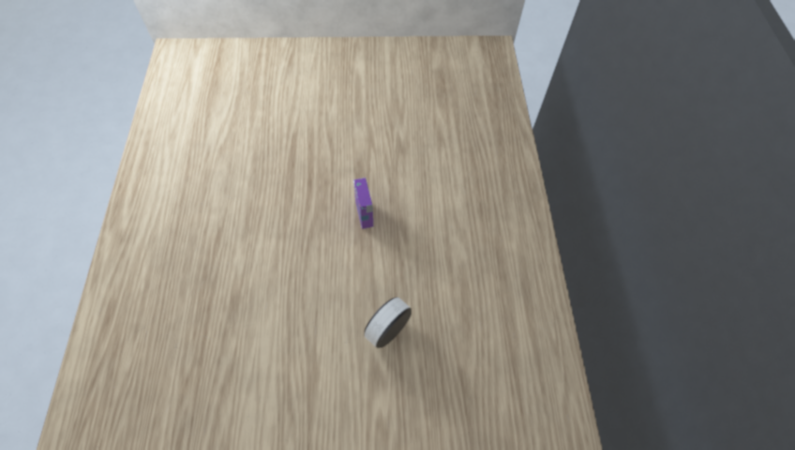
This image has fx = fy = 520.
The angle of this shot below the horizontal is 60 deg.
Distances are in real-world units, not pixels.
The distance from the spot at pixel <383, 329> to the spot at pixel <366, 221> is 236 mm.
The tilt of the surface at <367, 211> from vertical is 0 deg.
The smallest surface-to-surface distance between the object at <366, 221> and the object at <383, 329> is 171 mm.
